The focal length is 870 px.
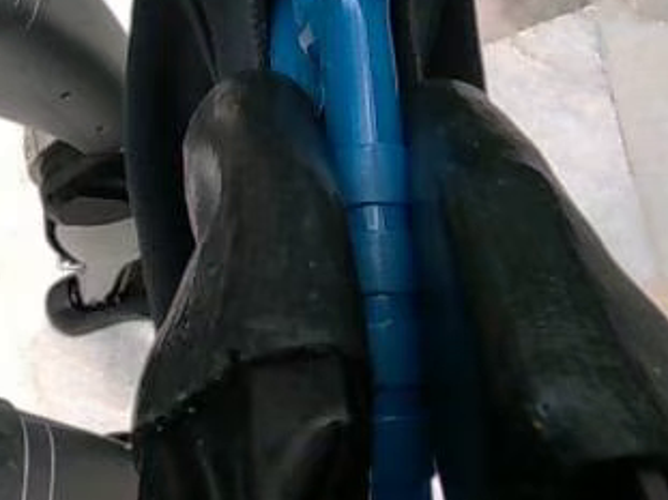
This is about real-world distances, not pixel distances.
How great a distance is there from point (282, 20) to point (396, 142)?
2.4 centimetres

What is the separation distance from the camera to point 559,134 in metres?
0.842

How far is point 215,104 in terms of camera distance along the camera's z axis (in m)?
0.090

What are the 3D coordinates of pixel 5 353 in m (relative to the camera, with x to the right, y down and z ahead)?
(-0.315, 0.098, 0.816)

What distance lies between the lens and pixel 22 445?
0.986 feet

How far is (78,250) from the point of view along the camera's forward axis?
0.594m

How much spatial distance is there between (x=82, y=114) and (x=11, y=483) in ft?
0.634

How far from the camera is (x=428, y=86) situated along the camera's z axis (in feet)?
0.291

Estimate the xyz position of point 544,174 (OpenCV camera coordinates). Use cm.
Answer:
(1.8, -0.6, 7.3)

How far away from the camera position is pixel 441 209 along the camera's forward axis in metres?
0.073

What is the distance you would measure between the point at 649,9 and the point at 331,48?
867mm

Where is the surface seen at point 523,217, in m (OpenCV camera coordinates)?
(0.014, -0.003, 0.067)

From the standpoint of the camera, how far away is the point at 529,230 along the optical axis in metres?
0.066

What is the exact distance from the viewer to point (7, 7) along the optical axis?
1.104 feet

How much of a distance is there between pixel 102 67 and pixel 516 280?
368 millimetres

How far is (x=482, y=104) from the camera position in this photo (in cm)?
8.6
